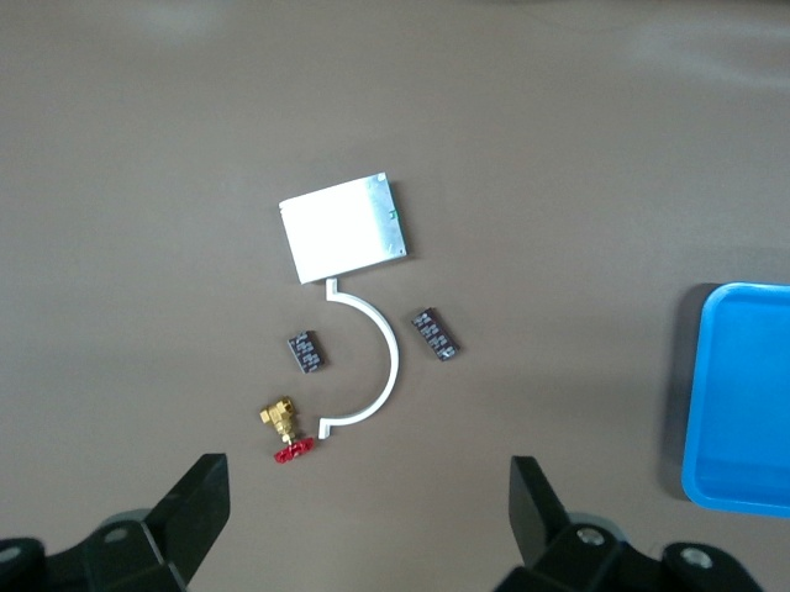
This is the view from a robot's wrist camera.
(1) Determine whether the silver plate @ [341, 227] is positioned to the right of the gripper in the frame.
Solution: no
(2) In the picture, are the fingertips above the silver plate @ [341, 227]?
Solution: no
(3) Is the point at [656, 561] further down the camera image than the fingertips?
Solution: yes
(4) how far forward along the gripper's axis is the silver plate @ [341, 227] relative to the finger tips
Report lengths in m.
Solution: 0.403m
